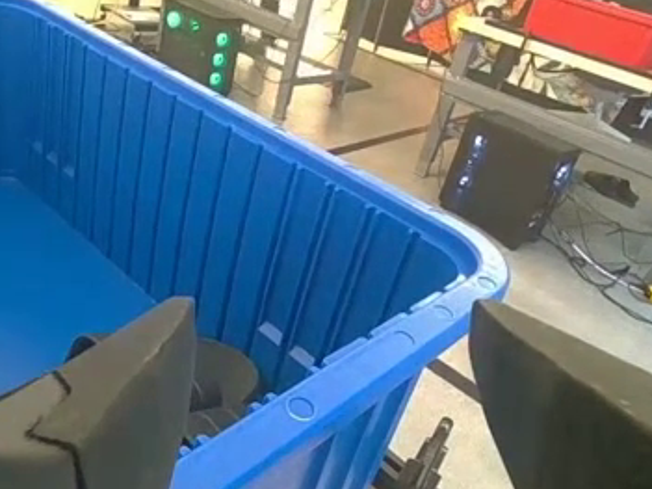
How much extra depth does the spot at pixel column 8, row 75 have over the spot at pixel column 140, row 426 (mm)? Answer in a sentence.
Answer: The camera's distance to the spot at pixel column 8, row 75 is greater than its distance to the spot at pixel column 140, row 426 by 511 mm.
How much extra depth does the spot at pixel column 444, row 196 have over the spot at pixel column 227, row 480 (mm)? Answer in a sentence.
Answer: The camera's distance to the spot at pixel column 444, row 196 is greater than its distance to the spot at pixel column 227, row 480 by 2946 mm.
How much extra depth does the spot at pixel column 461, row 480 have over the spot at pixel column 374, row 382 (mm)? Answer in a sentence.
Answer: The camera's distance to the spot at pixel column 461, row 480 is greater than its distance to the spot at pixel column 374, row 382 by 1454 mm.
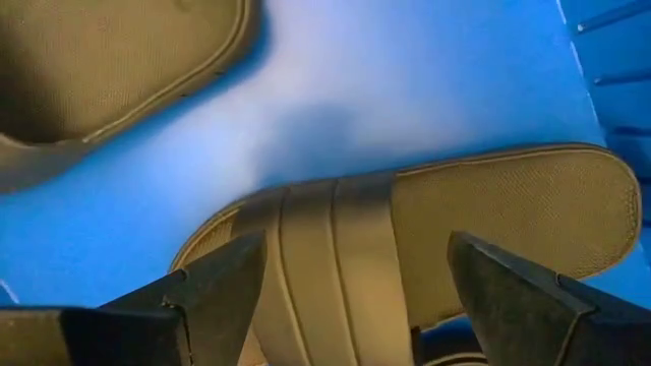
How much extra depth does the spot at pixel column 458, row 115 have over the spot at pixel column 193, row 294 (mm)? Answer in a sentence.
Answer: The camera's distance to the spot at pixel column 458, row 115 is greater than its distance to the spot at pixel column 193, row 294 by 127 mm.
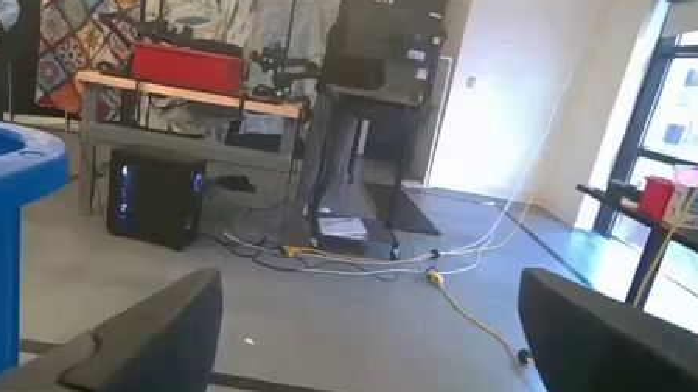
How much extra depth does the spot at pixel column 555, row 262 have over the spot at pixel column 288, row 249 (mm)? Answer in a sentence.
Answer: The camera's distance to the spot at pixel column 555, row 262 is greater than its distance to the spot at pixel column 288, row 249 by 978 mm.
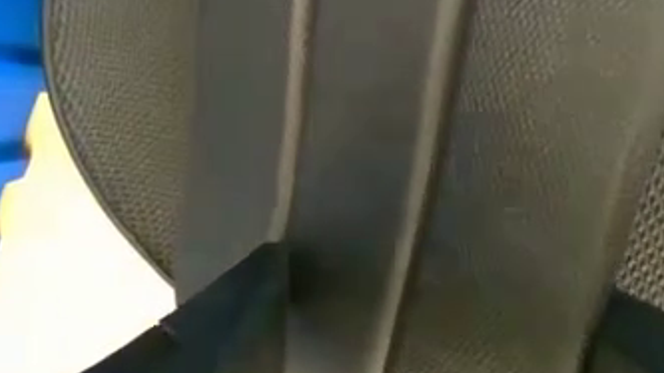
How much extra depth does the spot at pixel column 76, row 232 have over the spot at pixel column 551, row 10 (mm)? Answer in a sentence.
Answer: The camera's distance to the spot at pixel column 76, row 232 is greater than its distance to the spot at pixel column 551, row 10 by 126 mm.
